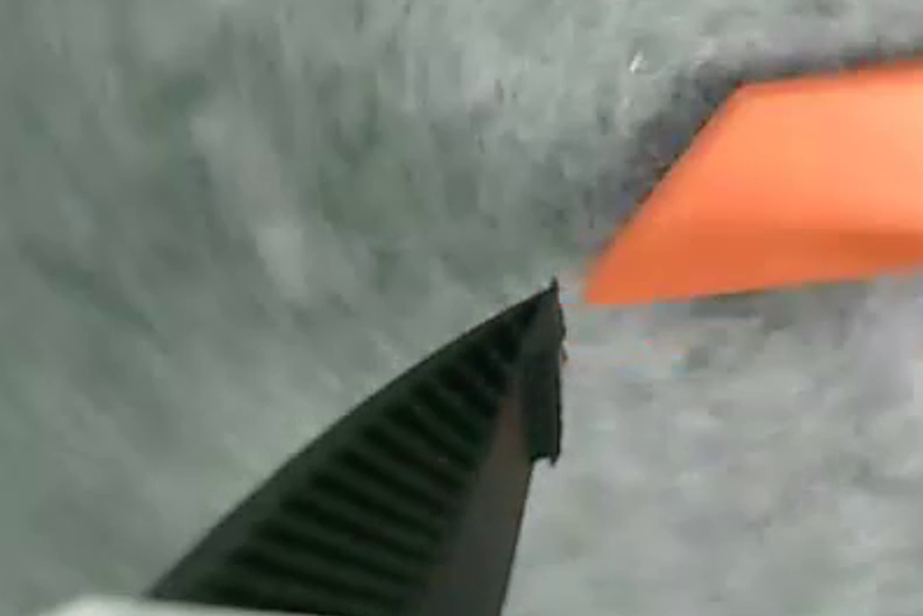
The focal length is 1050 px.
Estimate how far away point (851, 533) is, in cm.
15.4
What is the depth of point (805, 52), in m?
0.136
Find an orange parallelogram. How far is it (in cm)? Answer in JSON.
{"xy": [872, 197], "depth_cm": 13.0}
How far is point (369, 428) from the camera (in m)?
0.100
